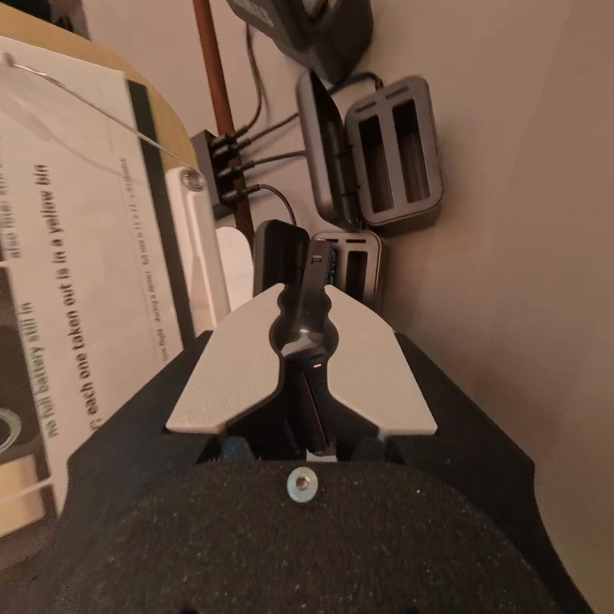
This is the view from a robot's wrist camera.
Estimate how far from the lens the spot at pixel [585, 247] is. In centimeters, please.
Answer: Close to 15.6 cm.
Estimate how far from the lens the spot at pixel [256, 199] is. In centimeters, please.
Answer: Close to 24.4 cm.
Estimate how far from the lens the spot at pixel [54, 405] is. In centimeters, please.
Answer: Close to 10.5 cm.
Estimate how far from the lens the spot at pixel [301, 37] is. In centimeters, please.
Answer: Close to 15.3 cm.
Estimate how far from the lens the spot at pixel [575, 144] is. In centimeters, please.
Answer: Close to 15.4 cm.
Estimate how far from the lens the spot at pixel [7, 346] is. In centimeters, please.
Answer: Close to 9.9 cm.
